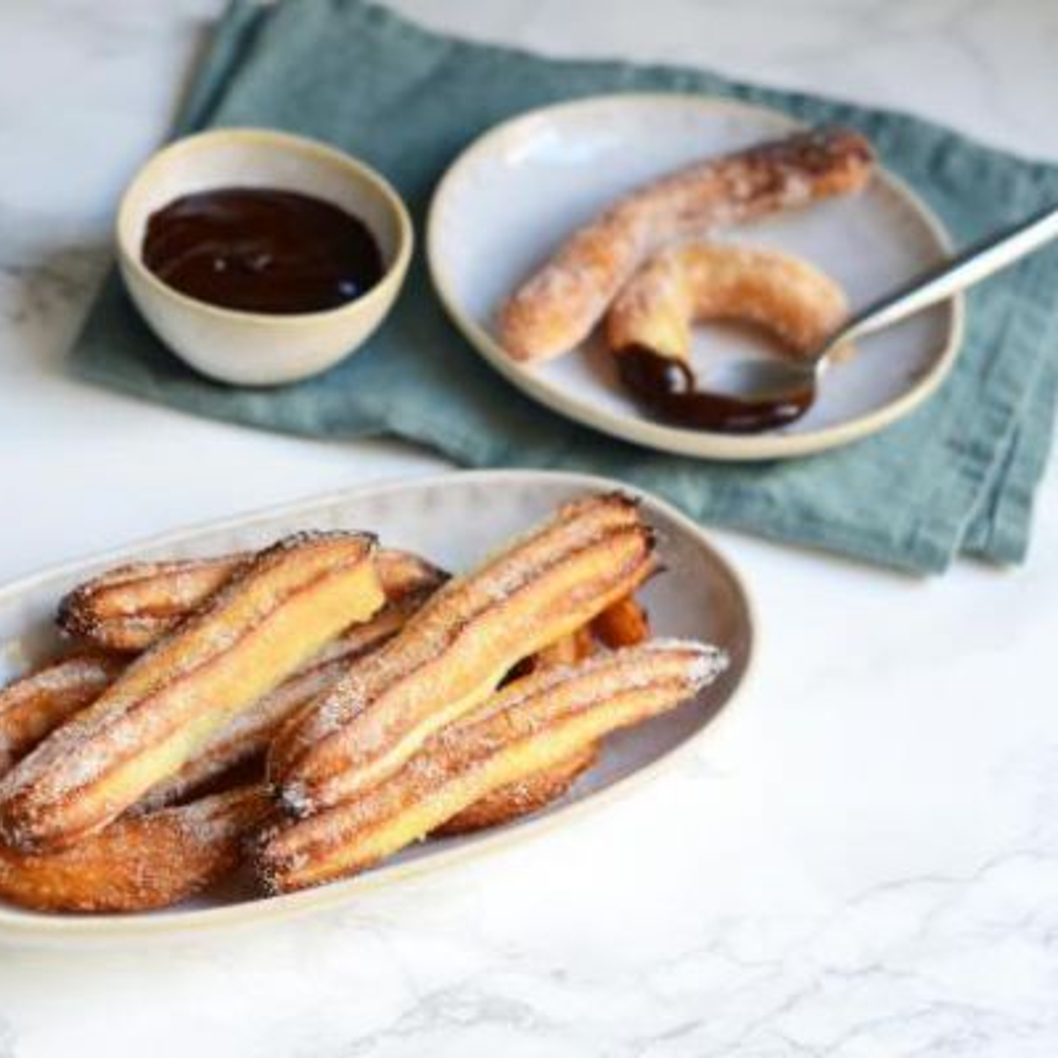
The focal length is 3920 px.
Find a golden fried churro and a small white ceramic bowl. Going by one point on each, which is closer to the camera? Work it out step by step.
Golden fried churro: pixel (488, 757), depth ≈ 106.4 cm
Small white ceramic bowl: pixel (260, 331), depth ≈ 120.3 cm
Depths: 106.4 < 120.3
Closer: golden fried churro
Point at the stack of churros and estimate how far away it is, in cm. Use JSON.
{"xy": [300, 710], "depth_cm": 108.1}
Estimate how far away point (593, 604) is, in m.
1.11
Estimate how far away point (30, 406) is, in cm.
123.1
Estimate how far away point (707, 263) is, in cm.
126.8
